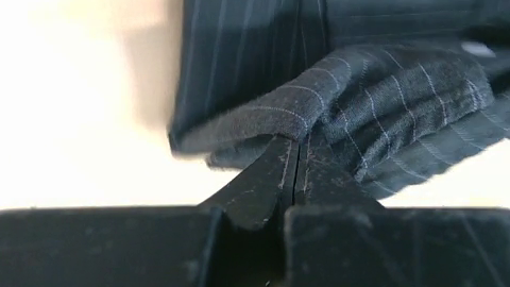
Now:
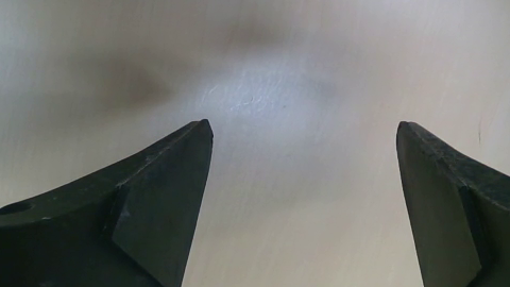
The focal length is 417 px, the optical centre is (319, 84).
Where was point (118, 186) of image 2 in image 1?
on the gripper
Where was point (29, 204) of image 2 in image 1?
on the gripper
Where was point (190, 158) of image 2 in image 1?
on the gripper
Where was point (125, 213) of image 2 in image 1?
on the gripper
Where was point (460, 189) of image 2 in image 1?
on the gripper
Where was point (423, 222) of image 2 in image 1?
on the gripper
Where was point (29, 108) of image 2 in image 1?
out of view
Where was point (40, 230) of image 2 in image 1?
on the gripper
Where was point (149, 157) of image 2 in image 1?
on the gripper
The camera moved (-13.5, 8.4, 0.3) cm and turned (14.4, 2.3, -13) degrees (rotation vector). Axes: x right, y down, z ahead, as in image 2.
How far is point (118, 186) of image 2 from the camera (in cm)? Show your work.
In image 1: it moves with the camera, so can't triangulate
Estimated depth ≈ 8.8 cm
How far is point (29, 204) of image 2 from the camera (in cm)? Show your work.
In image 1: it moves with the camera, so can't triangulate
Estimated depth ≈ 7.7 cm
